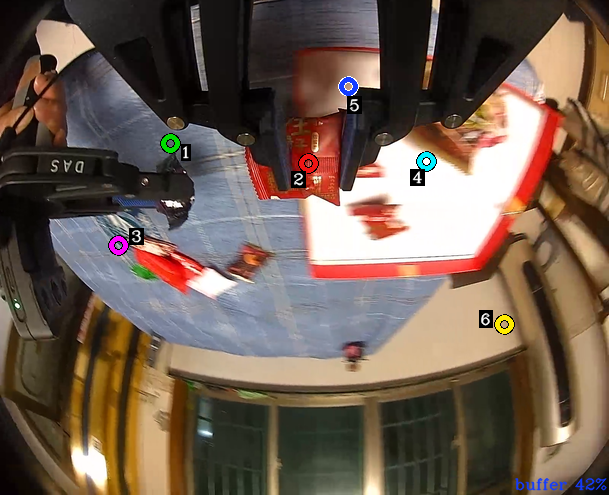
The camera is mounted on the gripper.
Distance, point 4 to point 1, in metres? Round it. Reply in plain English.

Straight line: 0.26 m.

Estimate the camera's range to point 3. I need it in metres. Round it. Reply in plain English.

The depth is 0.31 m.

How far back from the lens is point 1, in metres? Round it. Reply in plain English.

The depth is 0.19 m.

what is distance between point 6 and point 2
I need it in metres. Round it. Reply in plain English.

I get 2.09 m.

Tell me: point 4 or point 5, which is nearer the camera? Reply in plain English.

Point 5, I think.

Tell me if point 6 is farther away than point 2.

Yep

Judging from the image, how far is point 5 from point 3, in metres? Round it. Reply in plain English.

Close to 0.43 m.

